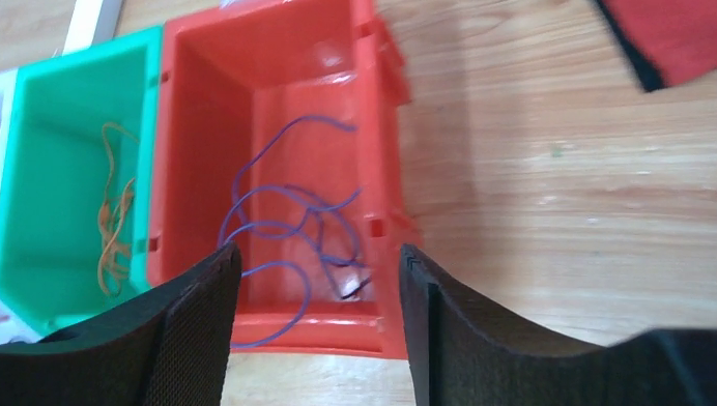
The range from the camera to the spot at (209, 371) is 4.3 inches.
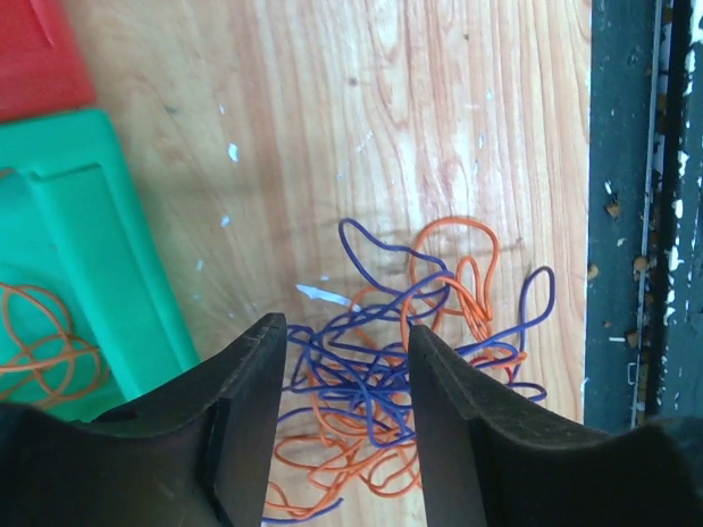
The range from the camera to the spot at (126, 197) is 6.1 inches.
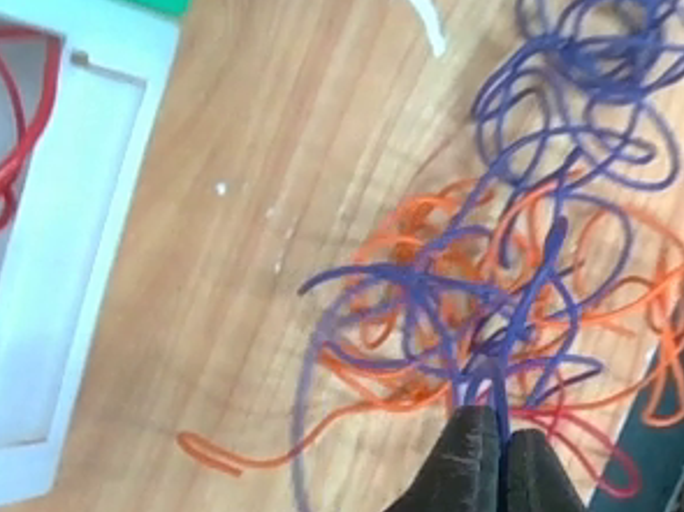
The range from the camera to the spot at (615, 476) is 12.3 inches.
